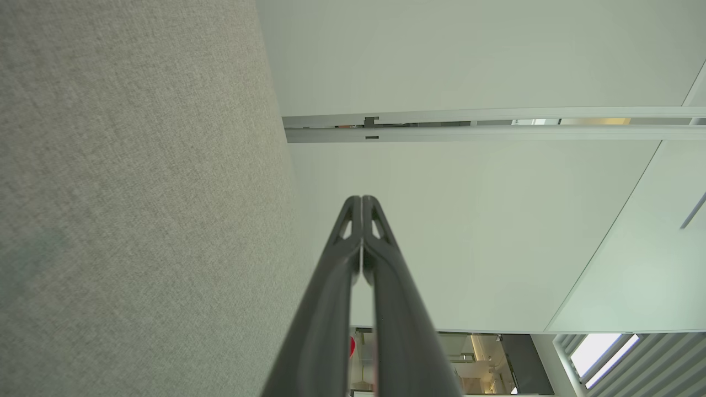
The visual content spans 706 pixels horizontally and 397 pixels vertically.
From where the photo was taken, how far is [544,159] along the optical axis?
2.251 feet

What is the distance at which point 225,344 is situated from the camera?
0.23 meters

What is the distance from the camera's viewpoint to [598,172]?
0.69 metres

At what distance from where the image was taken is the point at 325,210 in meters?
0.84

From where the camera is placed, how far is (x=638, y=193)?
0.71m

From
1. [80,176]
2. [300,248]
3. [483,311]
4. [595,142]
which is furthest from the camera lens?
[483,311]

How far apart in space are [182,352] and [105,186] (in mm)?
126

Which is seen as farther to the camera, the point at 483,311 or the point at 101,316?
the point at 483,311

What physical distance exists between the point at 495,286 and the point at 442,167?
533 mm

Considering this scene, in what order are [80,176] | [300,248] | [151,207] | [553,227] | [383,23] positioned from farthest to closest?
[553,227]
[383,23]
[300,248]
[151,207]
[80,176]

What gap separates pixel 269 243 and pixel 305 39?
47.9cm

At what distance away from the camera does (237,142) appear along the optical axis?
0.26m

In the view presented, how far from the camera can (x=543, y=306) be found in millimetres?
973

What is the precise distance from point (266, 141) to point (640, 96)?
0.84 m

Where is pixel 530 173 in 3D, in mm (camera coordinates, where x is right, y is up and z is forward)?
(475, 44, 709)

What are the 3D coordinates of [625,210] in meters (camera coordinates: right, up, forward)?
(0.788, -0.062, 0.741)

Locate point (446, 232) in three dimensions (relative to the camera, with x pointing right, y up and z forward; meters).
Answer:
(0.292, -0.135, 0.834)

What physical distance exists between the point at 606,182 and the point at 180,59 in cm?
96.4

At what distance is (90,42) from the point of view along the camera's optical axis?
12.4 cm

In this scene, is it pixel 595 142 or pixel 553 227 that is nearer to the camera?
pixel 595 142

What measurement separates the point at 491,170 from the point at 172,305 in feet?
2.43

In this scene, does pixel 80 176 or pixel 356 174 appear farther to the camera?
pixel 356 174

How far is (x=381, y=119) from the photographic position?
0.67m
